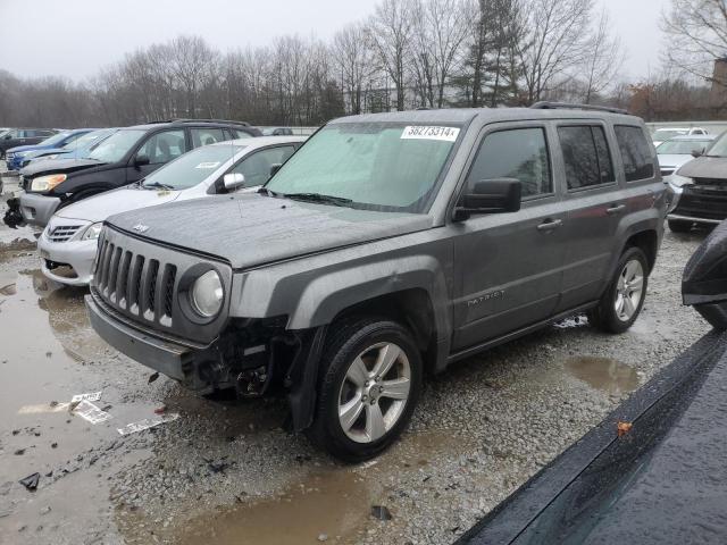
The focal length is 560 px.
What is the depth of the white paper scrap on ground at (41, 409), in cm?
377.0
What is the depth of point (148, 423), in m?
3.539
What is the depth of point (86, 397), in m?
3.911
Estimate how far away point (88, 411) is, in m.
3.697
